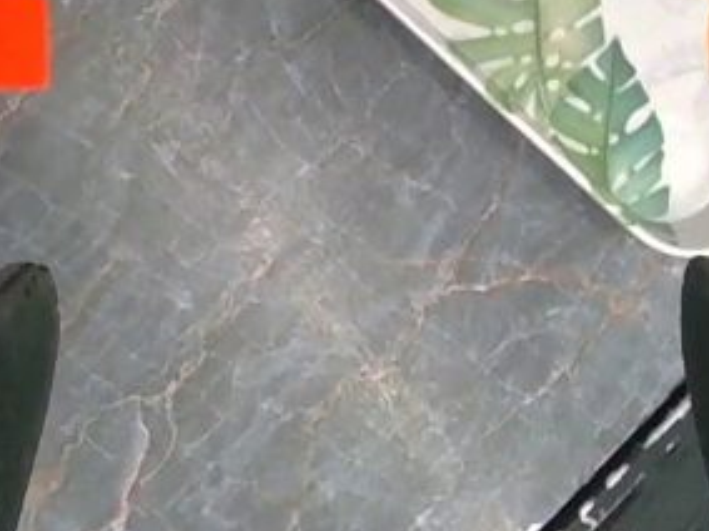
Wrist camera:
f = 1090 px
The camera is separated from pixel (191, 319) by 33 cm.
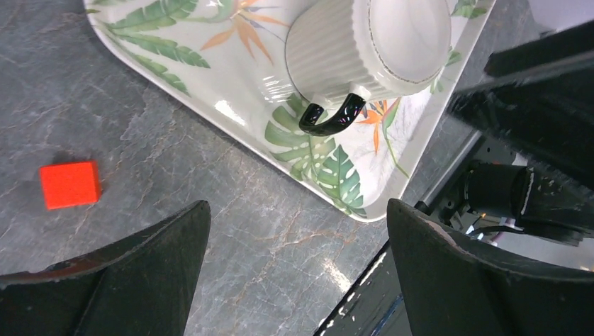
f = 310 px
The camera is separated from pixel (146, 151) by 22 cm.
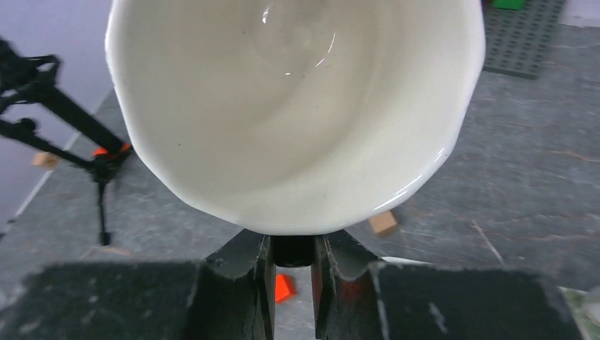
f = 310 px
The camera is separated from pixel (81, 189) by 55 cm.
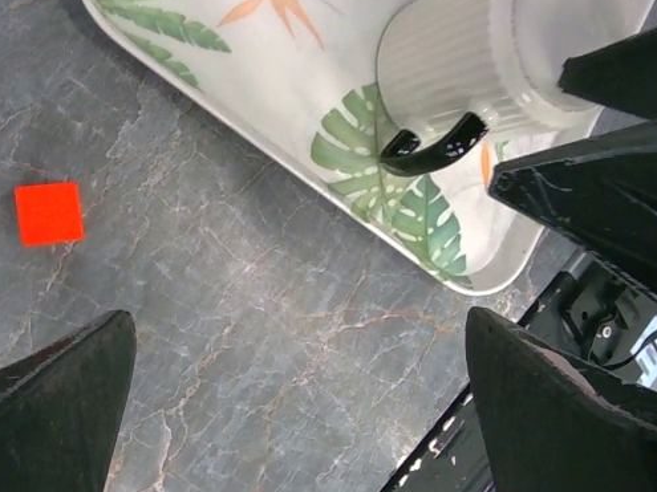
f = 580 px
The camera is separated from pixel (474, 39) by 26 cm.
